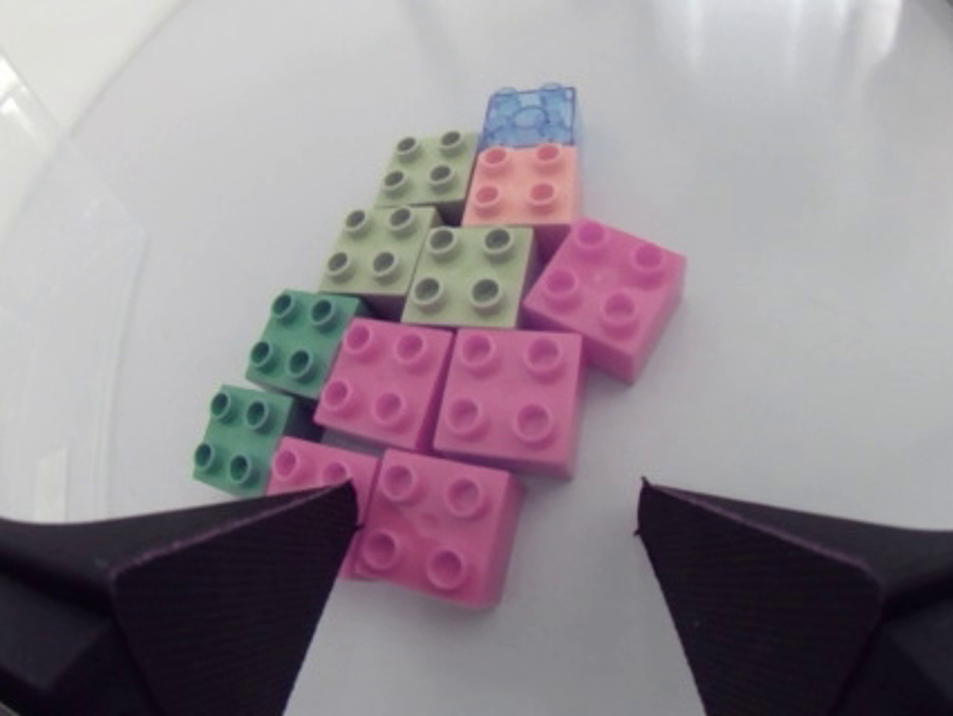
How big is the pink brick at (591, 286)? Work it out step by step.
True size ~ 3.2 cm
Edge pixels: (548, 264), (663, 324)
Size in the image = sqrt((663 - 548)**2 + (324 - 264)**2) = 130 px
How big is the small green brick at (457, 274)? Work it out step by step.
True size ~ 3.0 cm
Edge pixels: (416, 273), (528, 278)
Size in the image = sqrt((528 - 416)**2 + (278 - 273)**2) = 112 px
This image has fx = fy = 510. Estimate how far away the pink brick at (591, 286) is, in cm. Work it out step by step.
Distance = focal length * true size / size in the image = 510 * 3.2 / 130 = 12.6 cm
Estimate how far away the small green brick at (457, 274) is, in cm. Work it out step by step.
Distance = focal length * true size / size in the image = 510 * 3.0 / 112 = 13.7 cm
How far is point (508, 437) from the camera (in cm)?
11.2
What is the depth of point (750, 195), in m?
0.142
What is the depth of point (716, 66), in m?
0.170
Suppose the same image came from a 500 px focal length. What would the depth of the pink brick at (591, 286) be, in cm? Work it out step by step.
Distance = focal length * true size / size in the image = 500 * 3.2 / 130 = 12.3 cm
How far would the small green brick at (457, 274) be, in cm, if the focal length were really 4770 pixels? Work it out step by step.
Distance = focal length * true size / size in the image = 4770 * 3.0 / 112 = 127.8 cm
